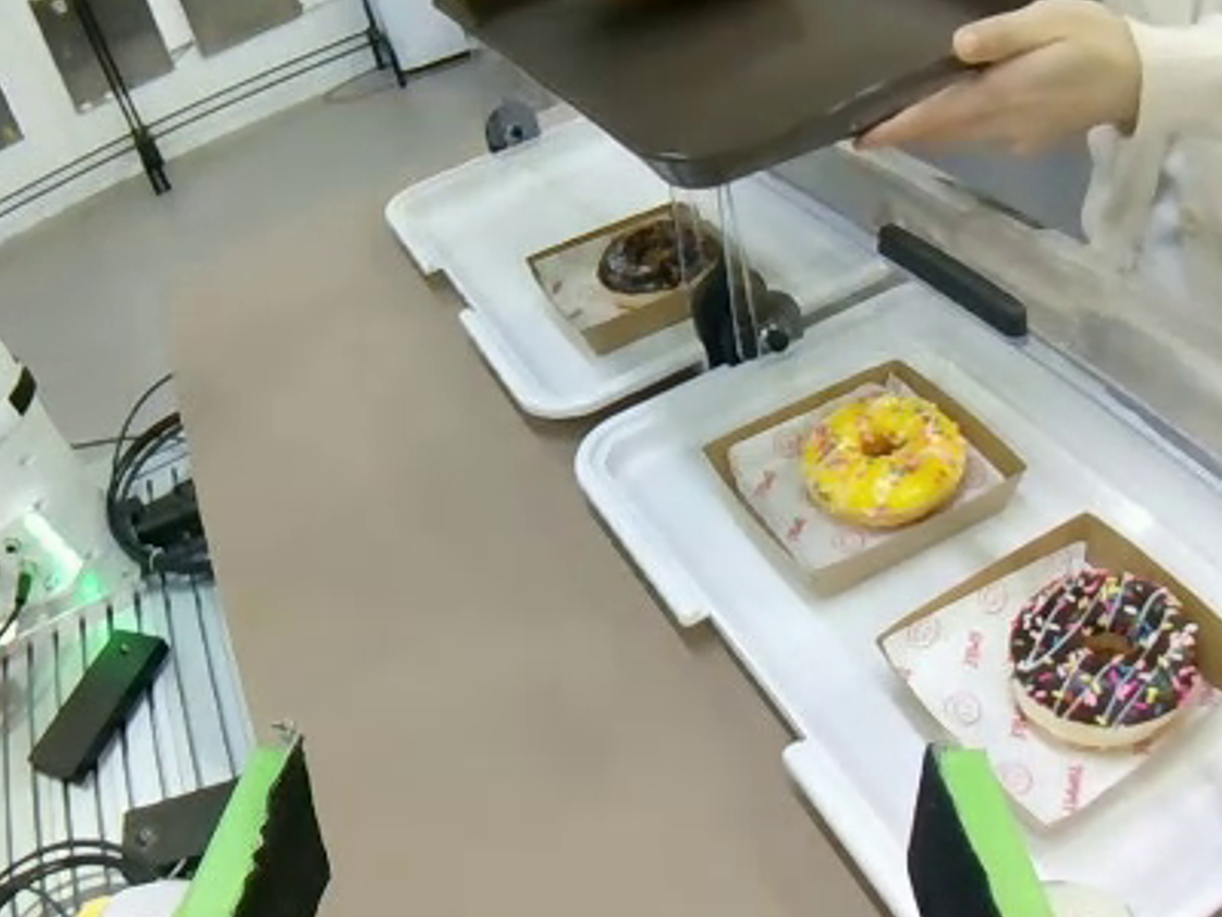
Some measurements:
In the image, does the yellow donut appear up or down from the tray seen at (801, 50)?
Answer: Down.
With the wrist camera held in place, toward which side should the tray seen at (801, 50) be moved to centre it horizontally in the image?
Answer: Left.
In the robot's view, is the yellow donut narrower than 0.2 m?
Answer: Yes.
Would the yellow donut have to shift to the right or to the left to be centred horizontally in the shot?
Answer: Left.
